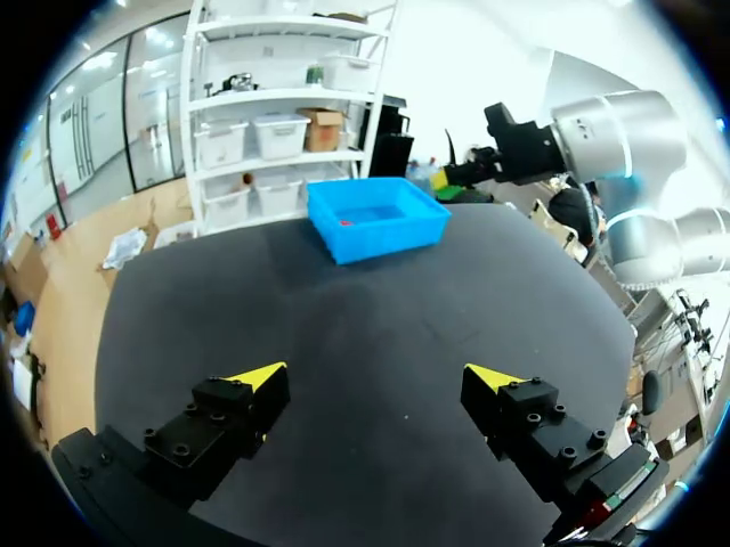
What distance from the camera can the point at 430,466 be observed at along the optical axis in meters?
0.19

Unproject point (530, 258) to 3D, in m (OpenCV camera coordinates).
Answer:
(0.407, -0.055, 0.535)

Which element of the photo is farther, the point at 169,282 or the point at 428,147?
the point at 428,147

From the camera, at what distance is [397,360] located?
27.4 centimetres

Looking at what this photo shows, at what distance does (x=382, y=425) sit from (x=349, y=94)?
4.992ft

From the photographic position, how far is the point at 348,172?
1727 mm

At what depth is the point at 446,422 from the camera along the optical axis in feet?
0.74

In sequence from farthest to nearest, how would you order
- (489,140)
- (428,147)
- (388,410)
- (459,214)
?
(489,140) → (428,147) → (459,214) → (388,410)

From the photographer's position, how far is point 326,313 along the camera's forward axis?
307 millimetres

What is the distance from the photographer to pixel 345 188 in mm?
458

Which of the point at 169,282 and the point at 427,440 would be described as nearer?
the point at 427,440

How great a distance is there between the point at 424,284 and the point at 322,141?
127.5 cm

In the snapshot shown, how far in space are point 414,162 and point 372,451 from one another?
2262 mm

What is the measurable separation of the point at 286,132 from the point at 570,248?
6.732ft

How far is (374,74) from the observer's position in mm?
1065

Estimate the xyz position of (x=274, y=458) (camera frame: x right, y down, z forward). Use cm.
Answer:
(-9.7, 17.2, 16.7)

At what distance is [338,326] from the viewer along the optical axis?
29.5cm
